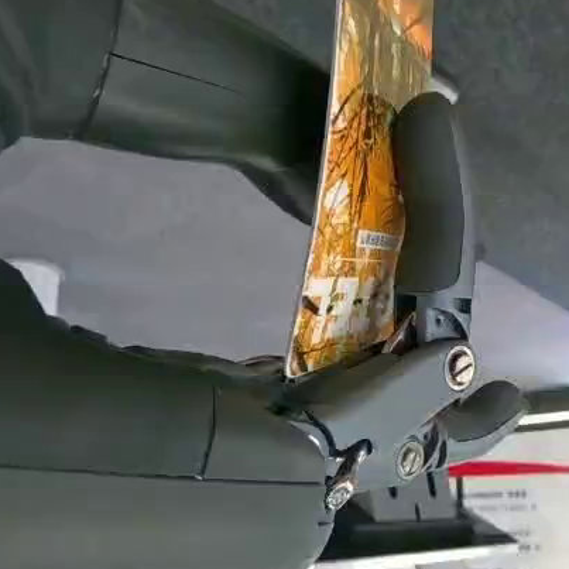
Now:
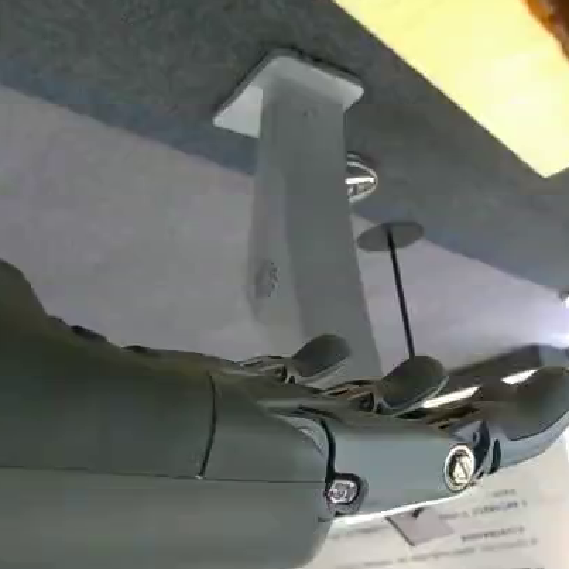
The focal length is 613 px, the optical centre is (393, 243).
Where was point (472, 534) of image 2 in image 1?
out of view
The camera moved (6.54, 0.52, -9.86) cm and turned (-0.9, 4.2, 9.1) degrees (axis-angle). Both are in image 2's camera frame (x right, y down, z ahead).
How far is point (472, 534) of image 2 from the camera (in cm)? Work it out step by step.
Match in image 1: out of view, so can't triangulate
Depth by eye ≈ 510.4 cm
